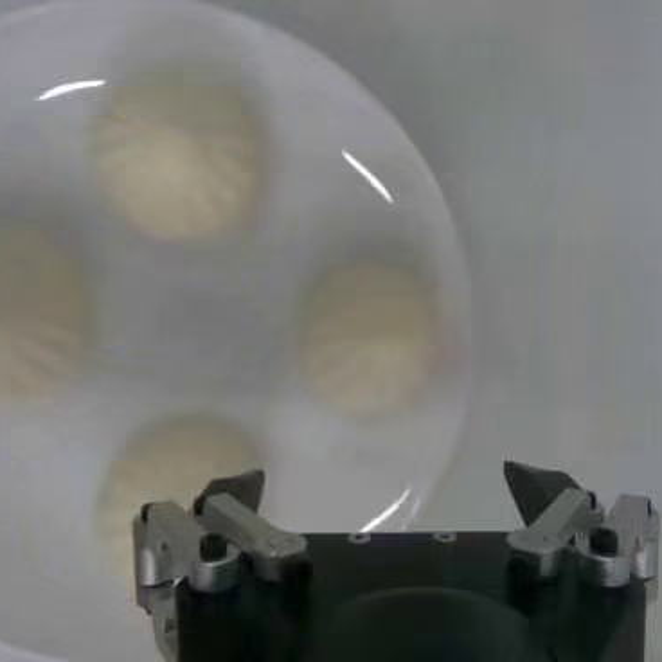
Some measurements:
| the baozi at x=373, y=331 grip opening | 7.8 centimeters |
